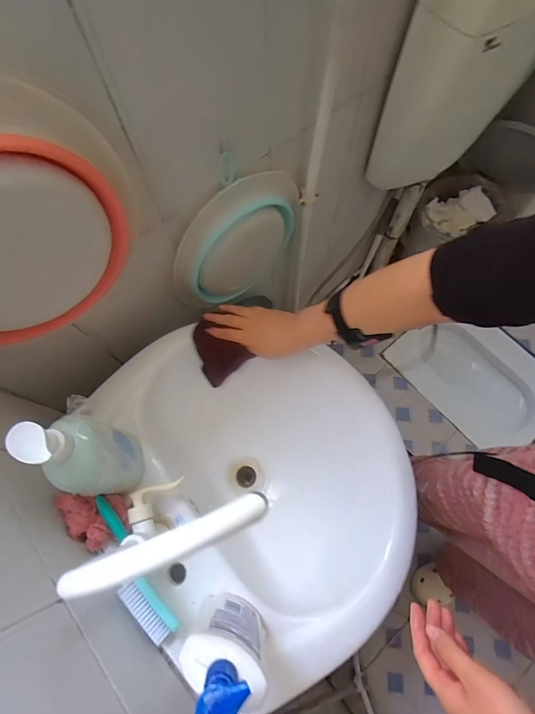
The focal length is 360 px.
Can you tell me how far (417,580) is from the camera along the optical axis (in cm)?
105.5

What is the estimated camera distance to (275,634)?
0.46 m

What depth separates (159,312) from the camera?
2.223ft

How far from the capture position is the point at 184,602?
0.47 meters

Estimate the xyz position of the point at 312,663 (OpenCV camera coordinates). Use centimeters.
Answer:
(5.6, 38.4, 45.0)

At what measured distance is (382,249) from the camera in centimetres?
111.4

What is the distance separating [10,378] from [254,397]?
0.39 m

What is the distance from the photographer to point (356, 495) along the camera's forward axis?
0.59 meters

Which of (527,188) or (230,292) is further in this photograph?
(527,188)

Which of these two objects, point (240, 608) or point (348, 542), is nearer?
point (240, 608)

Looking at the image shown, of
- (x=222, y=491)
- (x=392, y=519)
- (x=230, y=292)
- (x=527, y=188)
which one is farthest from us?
(x=527, y=188)

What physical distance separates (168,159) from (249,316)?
33.2 centimetres

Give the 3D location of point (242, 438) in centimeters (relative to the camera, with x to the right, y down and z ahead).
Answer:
(-4.7, 15.3, 67.5)

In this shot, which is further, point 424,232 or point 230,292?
point 424,232

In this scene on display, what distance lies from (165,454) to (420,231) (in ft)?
3.07

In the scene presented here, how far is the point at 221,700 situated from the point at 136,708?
0.379 feet

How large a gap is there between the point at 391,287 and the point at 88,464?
0.39 meters

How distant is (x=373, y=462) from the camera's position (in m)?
0.60

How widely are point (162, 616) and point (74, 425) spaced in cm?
25.2

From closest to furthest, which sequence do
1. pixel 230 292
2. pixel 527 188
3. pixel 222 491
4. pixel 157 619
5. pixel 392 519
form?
1. pixel 157 619
2. pixel 392 519
3. pixel 222 491
4. pixel 230 292
5. pixel 527 188

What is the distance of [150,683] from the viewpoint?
37.9cm

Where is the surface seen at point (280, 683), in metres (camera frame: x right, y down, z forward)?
(0.016, 0.396, 0.435)

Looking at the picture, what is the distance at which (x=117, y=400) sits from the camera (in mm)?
591
